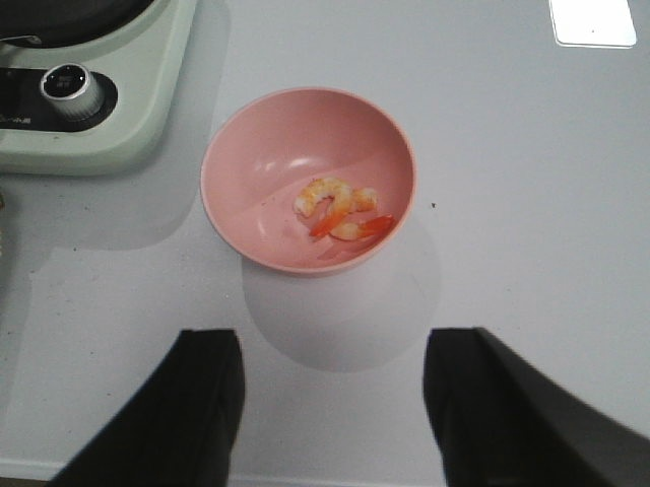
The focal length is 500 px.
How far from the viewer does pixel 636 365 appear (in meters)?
0.316

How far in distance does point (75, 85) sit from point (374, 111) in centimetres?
19.1

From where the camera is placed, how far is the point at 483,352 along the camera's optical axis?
98 mm

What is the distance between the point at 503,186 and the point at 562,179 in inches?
1.74

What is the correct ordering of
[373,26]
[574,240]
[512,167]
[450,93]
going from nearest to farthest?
[574,240] → [512,167] → [450,93] → [373,26]

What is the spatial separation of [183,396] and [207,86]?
1.216 ft

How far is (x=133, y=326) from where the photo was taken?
13.06 inches

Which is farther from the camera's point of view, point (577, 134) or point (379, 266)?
point (577, 134)

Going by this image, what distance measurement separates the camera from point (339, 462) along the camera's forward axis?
295mm

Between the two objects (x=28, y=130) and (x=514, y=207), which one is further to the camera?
(x=514, y=207)

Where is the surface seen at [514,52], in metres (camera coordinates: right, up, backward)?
(0.163, 0.152, -0.428)

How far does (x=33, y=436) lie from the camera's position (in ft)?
0.996

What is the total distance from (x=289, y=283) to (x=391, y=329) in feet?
0.246

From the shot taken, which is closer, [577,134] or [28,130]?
[28,130]

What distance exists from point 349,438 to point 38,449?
0.610ft

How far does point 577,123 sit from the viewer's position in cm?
39.5

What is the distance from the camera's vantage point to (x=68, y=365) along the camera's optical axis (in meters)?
0.321

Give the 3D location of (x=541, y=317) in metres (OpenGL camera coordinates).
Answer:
(0.144, -0.056, -0.330)

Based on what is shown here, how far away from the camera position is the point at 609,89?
16.10 inches

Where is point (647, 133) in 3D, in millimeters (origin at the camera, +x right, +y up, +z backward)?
(252, 76, -390)

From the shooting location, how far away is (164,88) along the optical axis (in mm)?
349

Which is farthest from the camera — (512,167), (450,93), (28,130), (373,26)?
(373,26)

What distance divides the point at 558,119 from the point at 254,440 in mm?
326
